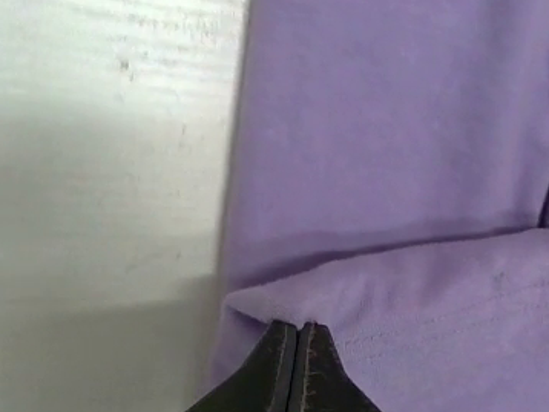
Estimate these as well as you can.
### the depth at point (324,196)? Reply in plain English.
It's 18.5 centimeters away.

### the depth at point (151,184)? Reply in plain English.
It's 16.9 centimeters away.

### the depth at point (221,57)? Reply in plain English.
It's 16.7 centimeters away.

